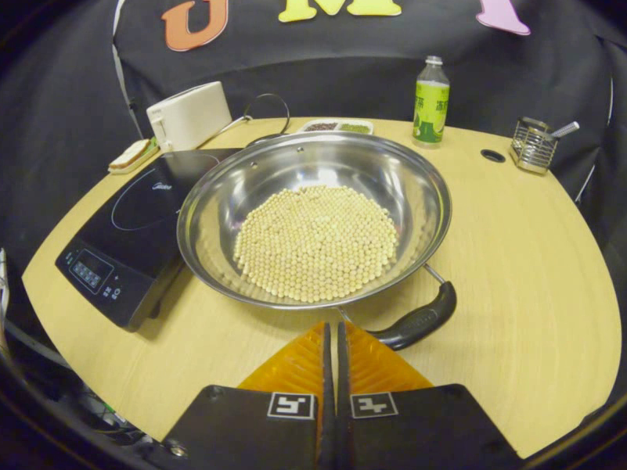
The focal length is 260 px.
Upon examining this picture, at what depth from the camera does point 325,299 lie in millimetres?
216

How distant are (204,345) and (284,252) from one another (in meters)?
0.138

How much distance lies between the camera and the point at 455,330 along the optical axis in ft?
0.602

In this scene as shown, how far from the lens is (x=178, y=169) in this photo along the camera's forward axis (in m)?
0.375

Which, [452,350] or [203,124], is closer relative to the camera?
[452,350]

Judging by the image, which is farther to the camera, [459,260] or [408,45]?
[408,45]

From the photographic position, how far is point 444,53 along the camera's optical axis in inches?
16.99

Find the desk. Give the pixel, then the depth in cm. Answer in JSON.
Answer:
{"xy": [533, 285], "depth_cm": 19.1}

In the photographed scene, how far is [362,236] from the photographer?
0.262 meters

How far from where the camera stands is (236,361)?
0.189 metres

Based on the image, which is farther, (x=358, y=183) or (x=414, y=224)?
(x=358, y=183)

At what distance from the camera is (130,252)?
243 millimetres

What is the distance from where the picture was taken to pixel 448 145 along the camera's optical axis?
433mm

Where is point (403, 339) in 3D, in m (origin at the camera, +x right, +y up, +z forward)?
(0.056, -0.076, 0.139)

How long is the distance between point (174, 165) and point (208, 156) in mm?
69

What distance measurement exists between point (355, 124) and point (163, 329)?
0.564 m

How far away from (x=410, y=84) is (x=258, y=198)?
0.590 metres

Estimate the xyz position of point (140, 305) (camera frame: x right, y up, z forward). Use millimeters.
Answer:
(-171, -79, 193)

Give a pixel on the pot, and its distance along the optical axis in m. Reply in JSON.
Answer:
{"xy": [314, 214], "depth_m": 0.295}
